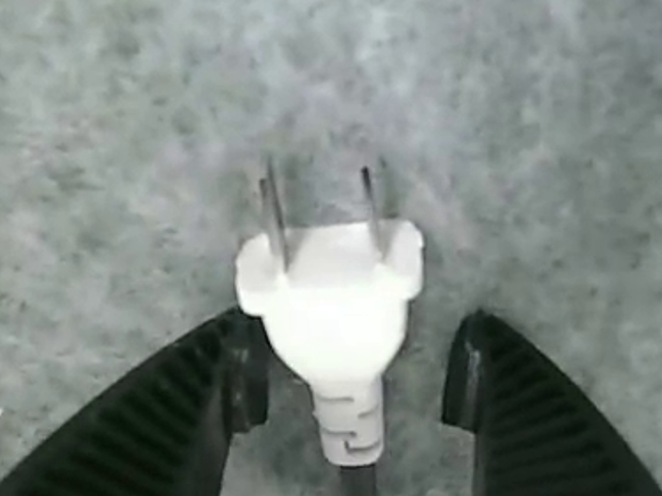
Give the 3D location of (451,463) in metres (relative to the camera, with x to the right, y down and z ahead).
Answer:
(0.019, 0.034, 0.130)

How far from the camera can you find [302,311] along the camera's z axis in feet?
0.343

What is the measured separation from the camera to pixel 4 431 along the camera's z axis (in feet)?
0.408

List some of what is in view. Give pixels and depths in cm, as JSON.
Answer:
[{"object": "white two-prong plug", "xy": [331, 281], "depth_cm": 10.4}]

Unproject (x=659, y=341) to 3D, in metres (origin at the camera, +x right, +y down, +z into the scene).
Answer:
(0.049, 0.014, 0.119)

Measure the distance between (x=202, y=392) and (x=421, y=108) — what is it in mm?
46

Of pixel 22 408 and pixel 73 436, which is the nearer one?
pixel 73 436

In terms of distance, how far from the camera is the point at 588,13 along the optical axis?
0.313 feet

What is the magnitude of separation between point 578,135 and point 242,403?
58mm

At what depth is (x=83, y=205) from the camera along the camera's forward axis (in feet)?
0.350

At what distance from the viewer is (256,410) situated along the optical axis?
0.113 meters

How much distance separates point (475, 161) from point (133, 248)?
0.158 ft

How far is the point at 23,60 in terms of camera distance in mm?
97

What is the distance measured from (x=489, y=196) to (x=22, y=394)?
75 mm

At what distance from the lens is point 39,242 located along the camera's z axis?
0.109 metres

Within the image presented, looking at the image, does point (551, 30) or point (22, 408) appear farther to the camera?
point (22, 408)

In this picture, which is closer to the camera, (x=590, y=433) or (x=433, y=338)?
(x=590, y=433)

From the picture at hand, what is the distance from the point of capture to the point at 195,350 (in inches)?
4.27
